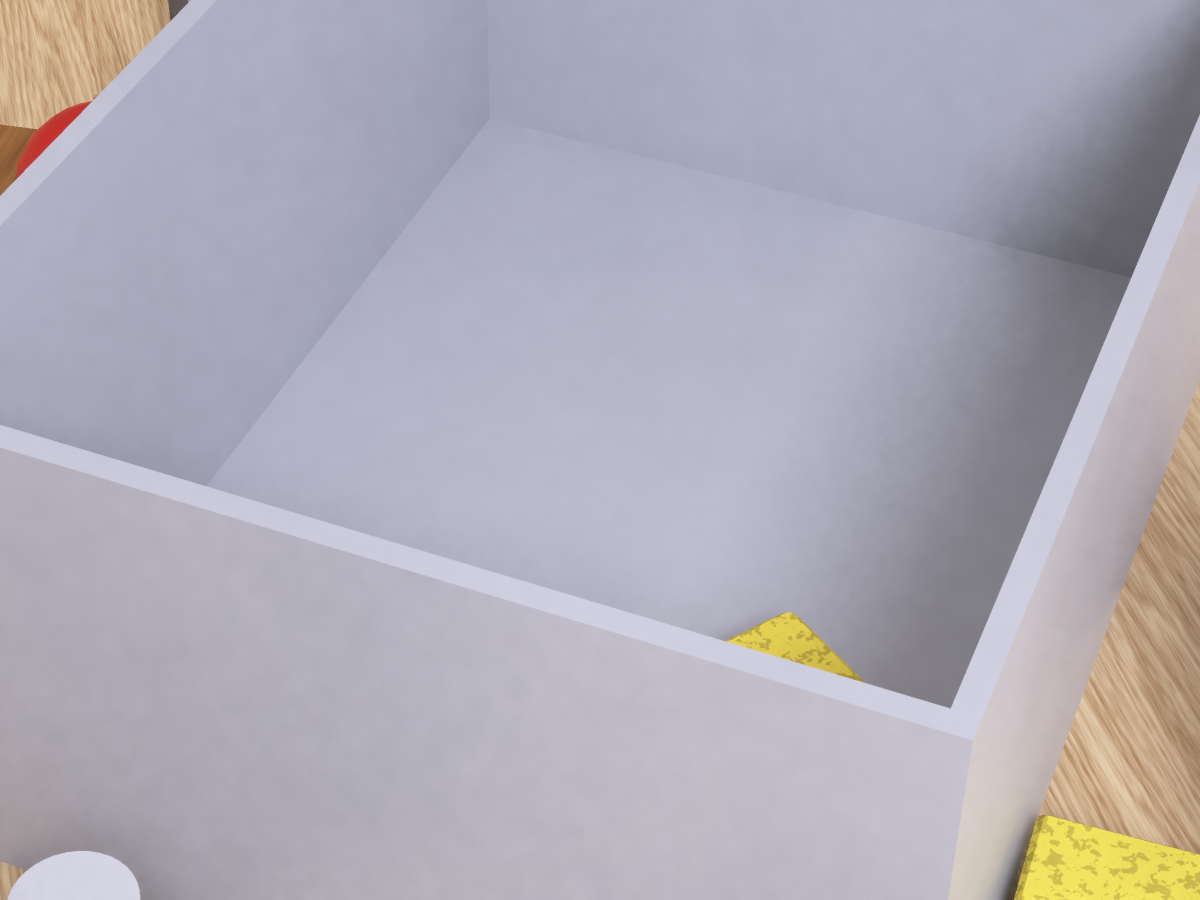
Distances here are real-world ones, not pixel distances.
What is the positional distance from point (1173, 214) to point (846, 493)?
0.194 metres

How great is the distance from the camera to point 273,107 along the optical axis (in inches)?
33.53

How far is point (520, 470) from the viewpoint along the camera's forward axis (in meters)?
0.888

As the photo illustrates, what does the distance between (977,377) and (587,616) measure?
1.168 feet

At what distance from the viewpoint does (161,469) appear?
845mm

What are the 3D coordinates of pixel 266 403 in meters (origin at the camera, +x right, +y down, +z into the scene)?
(-0.114, -0.016, 0.909)

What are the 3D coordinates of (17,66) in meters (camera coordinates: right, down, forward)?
(-0.235, -0.155, 1.069)

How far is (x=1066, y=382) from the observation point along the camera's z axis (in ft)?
3.037

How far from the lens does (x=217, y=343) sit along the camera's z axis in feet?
2.819

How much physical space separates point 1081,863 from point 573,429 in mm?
253

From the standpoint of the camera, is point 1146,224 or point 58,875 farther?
point 1146,224

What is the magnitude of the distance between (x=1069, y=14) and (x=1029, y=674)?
1.100 ft

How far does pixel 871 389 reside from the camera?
36.28 inches

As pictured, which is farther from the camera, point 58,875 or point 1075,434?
point 1075,434

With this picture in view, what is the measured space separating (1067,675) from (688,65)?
1.081 ft

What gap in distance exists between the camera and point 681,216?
0.995 metres

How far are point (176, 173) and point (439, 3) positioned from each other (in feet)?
0.630

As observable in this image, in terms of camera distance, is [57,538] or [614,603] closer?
[57,538]

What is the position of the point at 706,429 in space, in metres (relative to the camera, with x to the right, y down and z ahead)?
(0.036, -0.007, 0.905)

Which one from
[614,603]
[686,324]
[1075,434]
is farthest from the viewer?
[686,324]

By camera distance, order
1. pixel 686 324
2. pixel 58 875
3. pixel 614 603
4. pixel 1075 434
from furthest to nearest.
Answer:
1. pixel 686 324
2. pixel 614 603
3. pixel 1075 434
4. pixel 58 875

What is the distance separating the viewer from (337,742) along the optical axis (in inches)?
26.25

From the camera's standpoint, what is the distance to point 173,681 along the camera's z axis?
2.222ft
